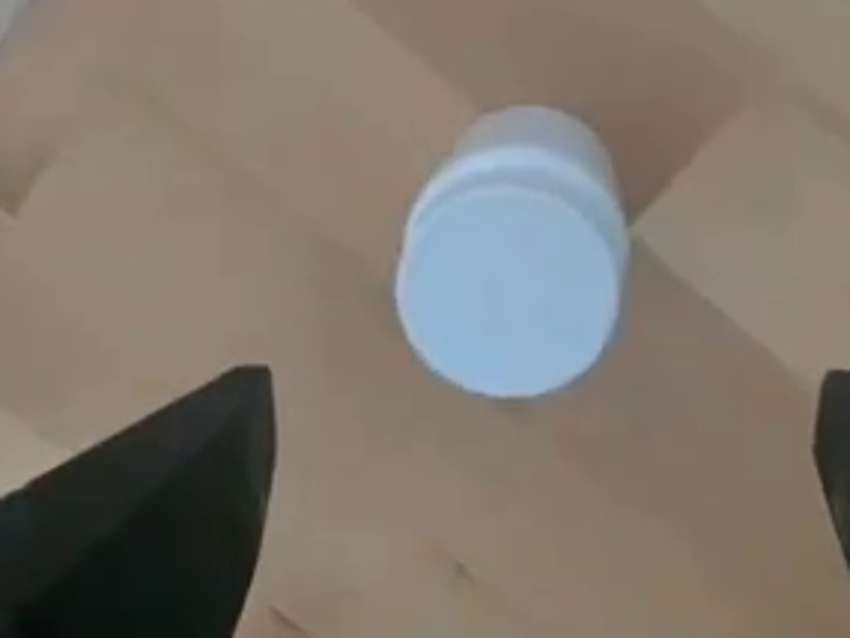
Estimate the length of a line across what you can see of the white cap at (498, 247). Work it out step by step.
Actual span ≈ 3.5 cm
Edge pixels: (407, 229), (623, 273)
Span in the image = √((623 − 407)² + (273 − 229)²) = 220 px
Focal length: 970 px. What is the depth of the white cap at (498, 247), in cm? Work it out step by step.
Distance from the camera = focal length × actual span ÷ span in the image = 970 × 3.5 ÷ 220 = 15.4 cm
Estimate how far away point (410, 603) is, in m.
0.267
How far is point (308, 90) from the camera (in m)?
0.229
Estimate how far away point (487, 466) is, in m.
0.251
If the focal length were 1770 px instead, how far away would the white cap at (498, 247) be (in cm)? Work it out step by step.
Distance from the camera = focal length × actual span ÷ span in the image = 1770 × 3.5 ÷ 220 = 28.2 cm
